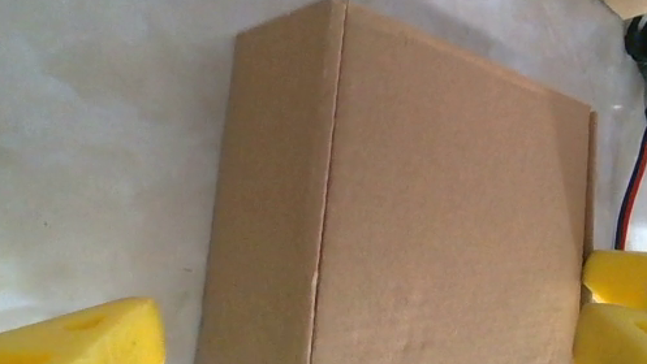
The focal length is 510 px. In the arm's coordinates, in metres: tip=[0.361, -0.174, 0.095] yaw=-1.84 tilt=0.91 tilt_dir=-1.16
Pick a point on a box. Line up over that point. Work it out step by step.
Box: pixel (413, 254)
Going straight down, the gripper lands at: (177, 268)
Gap right in the picture ≈ 0.046 m
Gap up in the picture ≈ 0.005 m
Picture right, in the arm's axes = (cos(yaw), sin(yaw)) = (cos(-1.84), sin(-1.84)) = (-0.266, -0.964)
Picture up, in the arm's axes = (-sin(yaw), cos(yaw)) = (0.964, -0.266)
Move = gap right * picture right + gap up * picture up = 0.046 * (-0.266, -0.964) + 0.005 * (0.964, -0.266) = (-0.007, -0.046) m
Goal = tip + move = (0.361, -0.174) + (-0.007, -0.046) = (0.354, -0.220) m
Length of the move = sqrt((-0.007)^2 + (-0.046)^2) = 0.047 m
Lined up before moving (within 0.02 m)? 0.047 >= 0.02, so no
